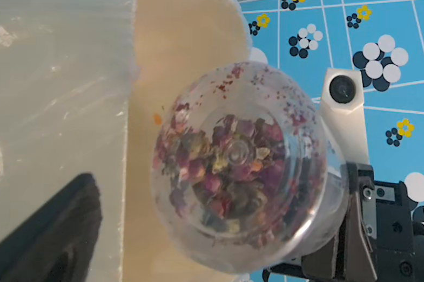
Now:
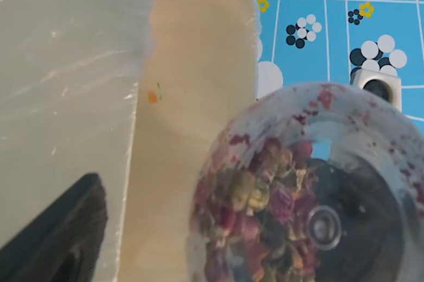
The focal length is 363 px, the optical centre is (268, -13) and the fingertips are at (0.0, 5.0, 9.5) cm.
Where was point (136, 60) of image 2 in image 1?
[124, 82]
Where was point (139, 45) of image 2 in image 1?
[126, 69]
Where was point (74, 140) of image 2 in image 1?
[77, 155]
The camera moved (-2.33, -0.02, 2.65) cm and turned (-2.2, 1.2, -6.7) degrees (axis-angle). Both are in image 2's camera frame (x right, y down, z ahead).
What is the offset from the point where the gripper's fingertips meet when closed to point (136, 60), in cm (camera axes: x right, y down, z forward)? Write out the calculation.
Match in image 1: (124, 82)
Lens distortion: small
With the camera's turn undone = (124, 82) rotated by (2.2, -1.2, 6.7) degrees = (107, 50)
Disparity in x = 107 - 136 = -29 px
Pixels from centre = 107 - 268 = -161 px
Depth = (focal length * move right - pixels from centre * move ahead) / disparity = (363 * (-2.33) - (-161) * 2.65) / (-29) = (-845.79 - (-426.65)) / (-29) = -419.14 / (-29) = 14.5 cm
Right of the camera ≈ -5.3 cm
Down from the camera ≈ 2.7 cm
Offset = (right, down, depth) - fingertips = (-5.3, 2.7, 14.5) - (0.0, 5.0, 9.5) = (-5.3, -2.3, 5.0) cm
Would the fingertips close on that exact spot? no
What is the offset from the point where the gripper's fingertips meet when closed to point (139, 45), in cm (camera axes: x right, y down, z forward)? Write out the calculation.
Match in image 1: (126, 69)
Lens distortion: small
With the camera's turn undone = (126, 69) rotated by (2.2, -1.2, 6.7) degrees = (110, 38)
Disparity in x = 110 - 139 = -29 px
Pixels from centre = 110 - 268 = -158 px
Depth = (focal length * move right - pixels from centre * move ahead) / disparity = (363 * (-2.33) - (-158) * 2.65) / (-29) = (-845.79 - (-418.7)) / (-29) = -427.09 / (-29) = 14.7 cm
Right of the camera ≈ -5.2 cm
Down from the camera ≈ 2.2 cm
Offset = (right, down, depth) - fingertips = (-5.2, 2.2, 14.7) - (0.0, 5.0, 9.5) = (-5.2, -2.8, 5.2) cm
Would the fingertips close on that exact spot? no
